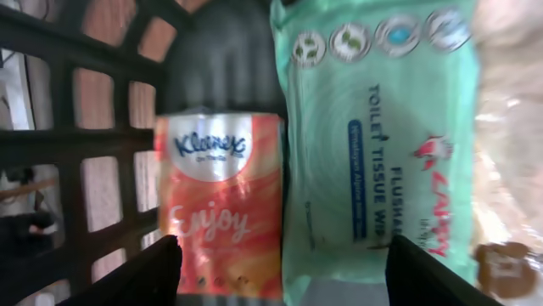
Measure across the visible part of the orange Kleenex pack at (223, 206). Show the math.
Physical span ≈ 5.0 cm
Opposite edges: (159, 206), (281, 206)
Apparent span = 281 − 159 = 122 px
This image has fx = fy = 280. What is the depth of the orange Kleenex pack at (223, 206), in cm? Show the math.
Distance from the camera = focal length × physical span ÷ apparent span = 280 × 5.0 ÷ 122 = 11.5 cm
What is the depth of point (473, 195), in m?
0.104
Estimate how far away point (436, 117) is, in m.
0.094
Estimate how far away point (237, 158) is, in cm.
10.9
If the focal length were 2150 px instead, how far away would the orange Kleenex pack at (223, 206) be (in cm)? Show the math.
Distance from the camera = focal length × physical span ÷ apparent span = 2150 × 5.0 ÷ 122 = 88.1 cm
